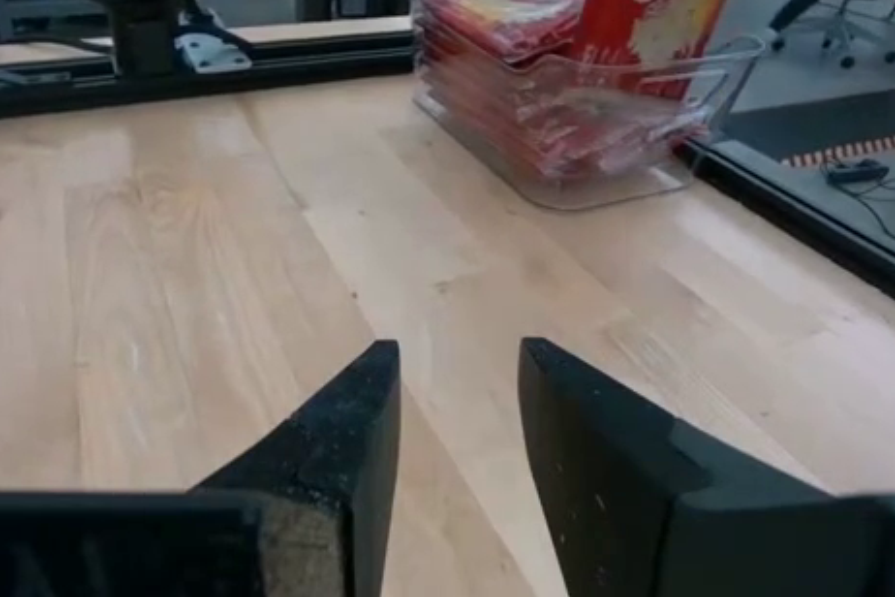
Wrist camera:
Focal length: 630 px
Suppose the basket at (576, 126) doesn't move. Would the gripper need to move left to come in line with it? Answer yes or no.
no
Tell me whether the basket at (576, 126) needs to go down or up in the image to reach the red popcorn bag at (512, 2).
up
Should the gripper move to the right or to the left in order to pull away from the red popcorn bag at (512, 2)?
left
